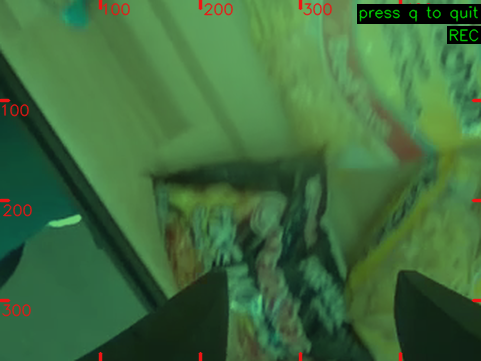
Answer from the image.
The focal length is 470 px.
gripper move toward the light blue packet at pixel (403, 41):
Right 1.7 inches; up 2.1 inches; forward 4.9 inches
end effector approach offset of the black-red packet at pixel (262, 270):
5.1 inches
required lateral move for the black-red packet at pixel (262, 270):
Left
